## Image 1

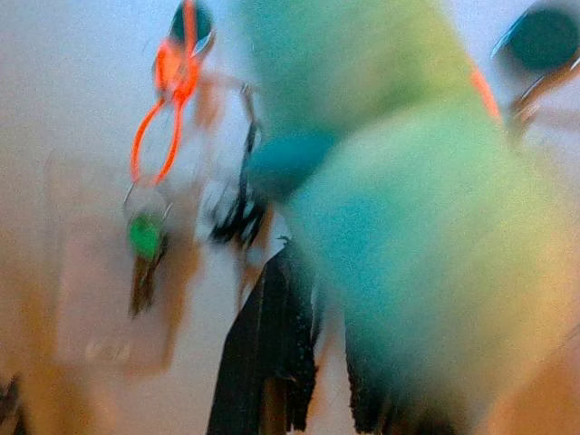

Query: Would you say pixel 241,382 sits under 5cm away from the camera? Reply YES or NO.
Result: NO
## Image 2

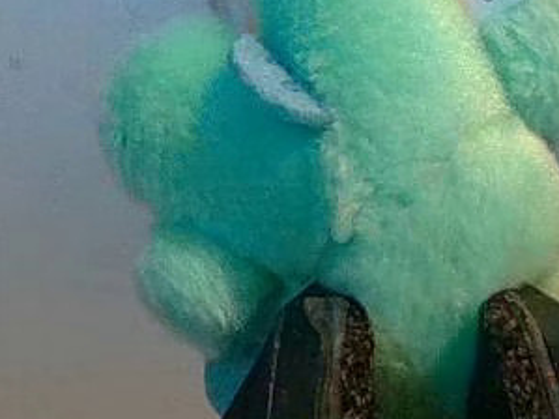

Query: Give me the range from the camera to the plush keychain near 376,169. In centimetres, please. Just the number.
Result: 9.7
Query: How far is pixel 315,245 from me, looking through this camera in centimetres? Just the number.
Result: 10.1
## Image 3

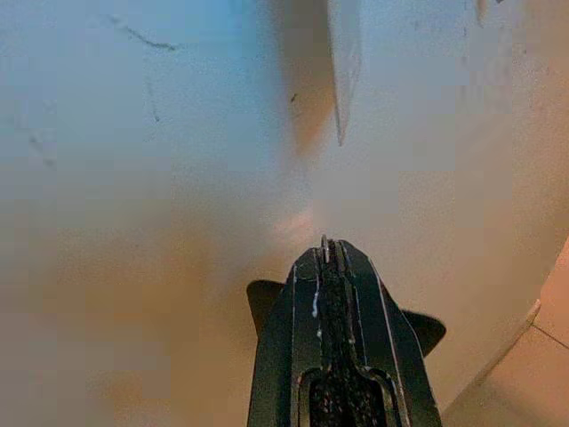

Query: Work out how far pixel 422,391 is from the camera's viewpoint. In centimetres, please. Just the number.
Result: 6.2
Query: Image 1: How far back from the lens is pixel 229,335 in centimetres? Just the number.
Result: 7.6
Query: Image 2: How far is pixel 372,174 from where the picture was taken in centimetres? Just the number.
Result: 9.7
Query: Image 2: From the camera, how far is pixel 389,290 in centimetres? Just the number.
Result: 9.4
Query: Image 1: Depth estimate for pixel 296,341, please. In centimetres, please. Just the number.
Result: 7.7
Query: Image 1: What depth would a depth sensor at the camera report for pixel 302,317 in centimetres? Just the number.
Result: 8.2
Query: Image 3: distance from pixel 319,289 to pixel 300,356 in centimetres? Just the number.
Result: 1.7
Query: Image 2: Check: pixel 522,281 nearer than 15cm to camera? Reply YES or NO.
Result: YES
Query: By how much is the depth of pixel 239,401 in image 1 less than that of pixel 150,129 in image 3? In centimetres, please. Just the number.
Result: 2.3
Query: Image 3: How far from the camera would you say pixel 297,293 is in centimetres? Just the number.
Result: 8.1
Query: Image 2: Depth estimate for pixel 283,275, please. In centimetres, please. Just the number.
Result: 10.8
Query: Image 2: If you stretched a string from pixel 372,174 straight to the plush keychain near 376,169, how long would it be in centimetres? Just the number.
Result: 0.1
